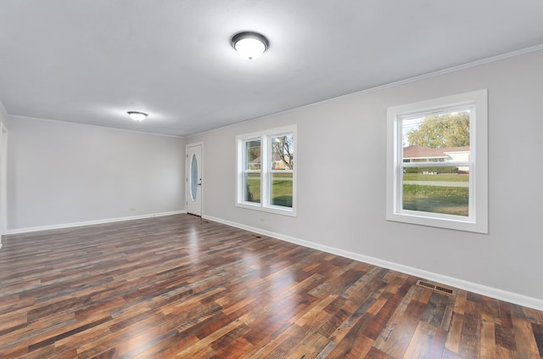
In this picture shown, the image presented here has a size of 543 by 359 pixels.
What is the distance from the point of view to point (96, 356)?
1.62 metres

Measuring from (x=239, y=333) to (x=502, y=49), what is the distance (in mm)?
3553

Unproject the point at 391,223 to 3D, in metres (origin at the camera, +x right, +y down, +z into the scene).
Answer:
(1.61, 0.59, 3.21)

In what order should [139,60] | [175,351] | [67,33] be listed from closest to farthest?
[175,351] < [67,33] < [139,60]

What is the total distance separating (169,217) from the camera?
22.3 feet

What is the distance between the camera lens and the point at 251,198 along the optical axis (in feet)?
18.4

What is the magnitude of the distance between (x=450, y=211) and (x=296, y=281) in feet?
6.66

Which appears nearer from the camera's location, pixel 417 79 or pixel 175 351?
pixel 175 351

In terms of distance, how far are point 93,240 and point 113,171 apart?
2282 mm

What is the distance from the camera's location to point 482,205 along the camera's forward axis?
2.56 m

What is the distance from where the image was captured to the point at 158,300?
94.0 inches

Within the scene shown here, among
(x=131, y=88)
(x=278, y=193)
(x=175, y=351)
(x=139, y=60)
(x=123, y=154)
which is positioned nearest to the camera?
(x=175, y=351)

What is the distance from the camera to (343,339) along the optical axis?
6.06 ft

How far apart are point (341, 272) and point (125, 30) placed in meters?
3.43

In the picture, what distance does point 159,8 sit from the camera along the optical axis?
5.80ft

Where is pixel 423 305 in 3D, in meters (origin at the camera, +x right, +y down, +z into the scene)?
(1.49, 1.23, 2.34)

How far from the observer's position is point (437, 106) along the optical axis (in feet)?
9.36

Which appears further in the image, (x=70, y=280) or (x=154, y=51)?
(x=70, y=280)

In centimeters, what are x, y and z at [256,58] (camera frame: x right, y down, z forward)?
(-16, -128, 254)

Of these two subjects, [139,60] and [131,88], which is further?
[131,88]

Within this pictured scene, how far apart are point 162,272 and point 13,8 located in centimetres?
280

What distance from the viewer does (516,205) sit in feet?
7.86

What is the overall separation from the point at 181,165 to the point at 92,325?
5.89 meters
